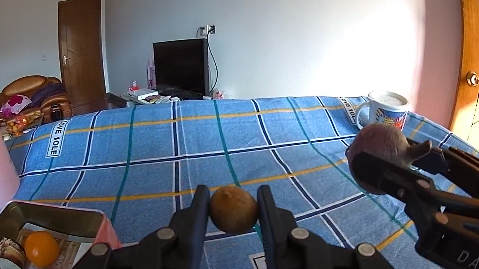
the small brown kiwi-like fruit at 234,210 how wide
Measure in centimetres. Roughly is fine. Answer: 3 centimeters.
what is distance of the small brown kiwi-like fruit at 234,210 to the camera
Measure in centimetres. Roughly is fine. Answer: 10 centimeters.
